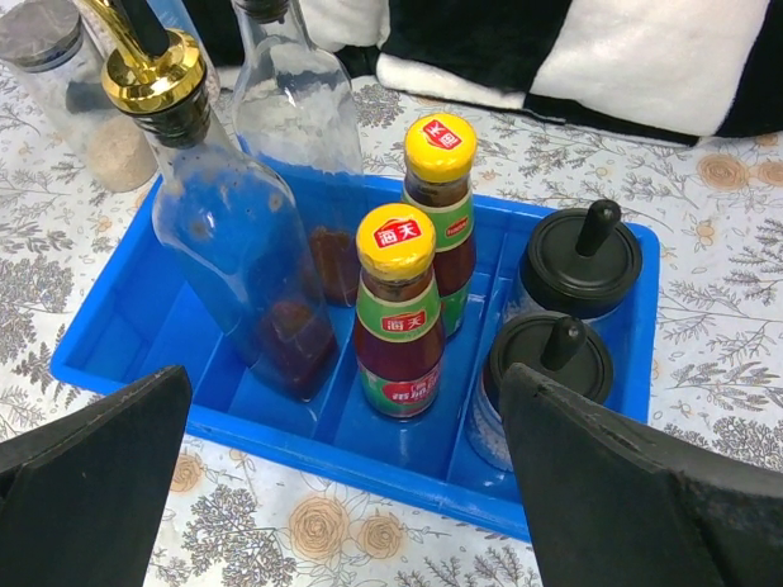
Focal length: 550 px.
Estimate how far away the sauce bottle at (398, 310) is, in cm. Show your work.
True size: about 4.1 cm
Opposite edges: (356, 310), (440, 310)
Apparent size = 440 - 356 = 84 px
Depth = focal length * true size / apparent size = 550 * 4.1 / 84 = 26.8 cm
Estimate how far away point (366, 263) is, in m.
0.23
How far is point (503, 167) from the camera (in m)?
0.48
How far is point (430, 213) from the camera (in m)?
0.27
